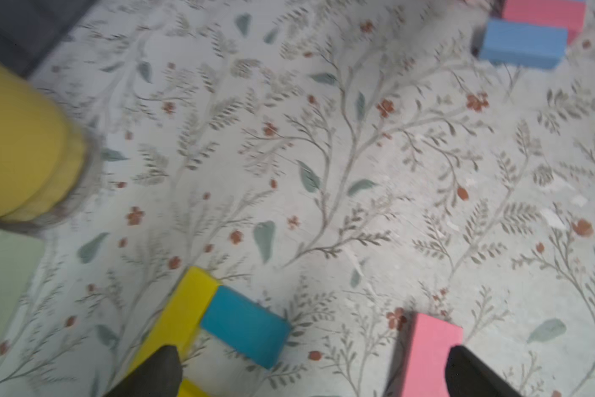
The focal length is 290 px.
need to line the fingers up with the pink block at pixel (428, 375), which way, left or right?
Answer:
Right
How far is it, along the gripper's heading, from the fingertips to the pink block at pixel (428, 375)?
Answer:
48 mm
